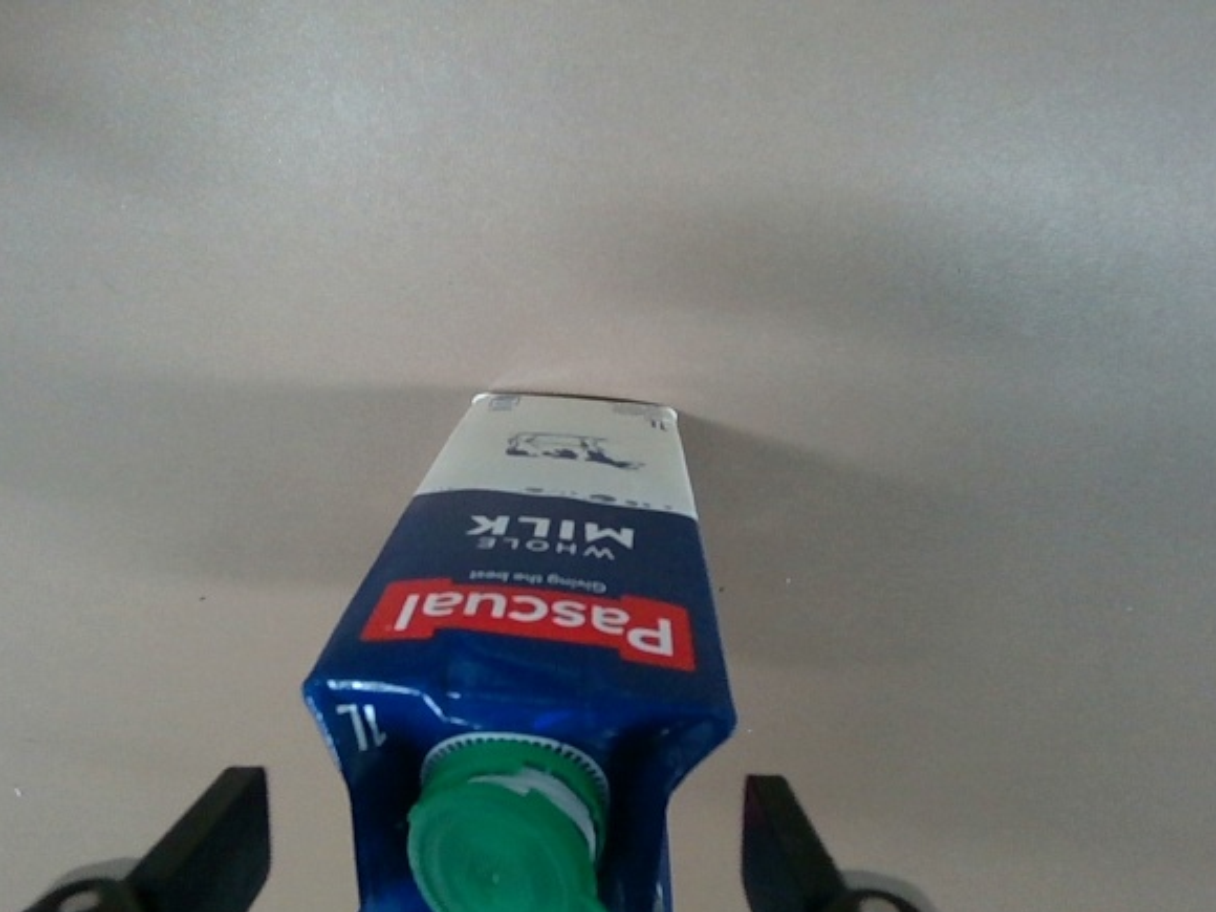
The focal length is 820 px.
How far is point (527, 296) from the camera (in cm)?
28.6
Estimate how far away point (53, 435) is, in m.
0.32
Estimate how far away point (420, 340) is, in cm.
29.3
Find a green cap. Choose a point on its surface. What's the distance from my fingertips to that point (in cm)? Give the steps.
Where the fingertips would meet: at (506, 819), depth ≈ 16.4 cm
Green cap: at (506, 818), depth ≈ 11.4 cm
Forward = object depth - fingertip depth = 11.4 - 16.4 = -5.0 cm
Right of the fingertips ≈ 0.3 cm
Down from the fingertips ≈ -1.9 cm
Distance = sqrt(forward^2 + right^2 + down^2) = sqrt((-5.0)^2 + 0.3^2 + (-1.9)^2) = 5.4 cm
